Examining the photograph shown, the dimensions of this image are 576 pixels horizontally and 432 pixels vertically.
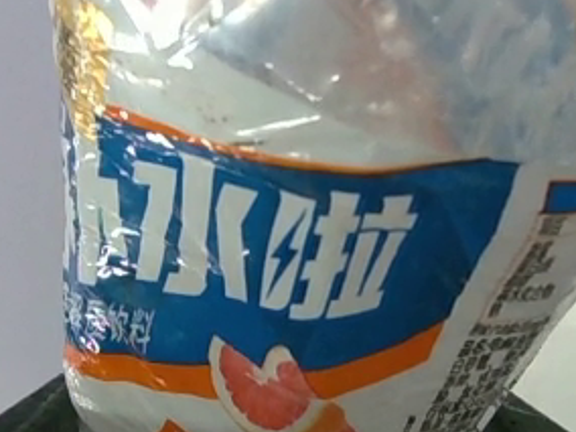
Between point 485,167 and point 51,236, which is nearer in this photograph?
point 485,167

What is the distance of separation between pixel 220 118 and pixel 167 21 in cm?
1.1

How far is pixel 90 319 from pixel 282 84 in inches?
1.57

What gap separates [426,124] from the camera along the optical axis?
0.075 metres

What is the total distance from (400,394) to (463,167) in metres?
0.027

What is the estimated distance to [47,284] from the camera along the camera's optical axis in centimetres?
74.6

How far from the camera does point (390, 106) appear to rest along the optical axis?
75mm

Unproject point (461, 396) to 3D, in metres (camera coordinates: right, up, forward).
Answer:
(0.020, -0.021, 0.091)

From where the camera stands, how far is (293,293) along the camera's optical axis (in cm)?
8.1

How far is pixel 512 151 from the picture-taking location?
76 millimetres

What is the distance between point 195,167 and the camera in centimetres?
8.0

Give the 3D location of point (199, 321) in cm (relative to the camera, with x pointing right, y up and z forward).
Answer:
(-1.0, -1.2, 8.6)

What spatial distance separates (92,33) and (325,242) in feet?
0.107

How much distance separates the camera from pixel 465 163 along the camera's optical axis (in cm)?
7.5

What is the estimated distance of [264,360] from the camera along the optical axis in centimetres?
8.5

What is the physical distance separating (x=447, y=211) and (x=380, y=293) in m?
0.010

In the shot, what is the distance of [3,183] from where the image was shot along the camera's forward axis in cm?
73.9

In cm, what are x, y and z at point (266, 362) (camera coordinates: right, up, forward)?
(-0.2, -1.6, 8.5)

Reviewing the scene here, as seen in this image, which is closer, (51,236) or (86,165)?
(86,165)

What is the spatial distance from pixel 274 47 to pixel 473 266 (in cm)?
2.9
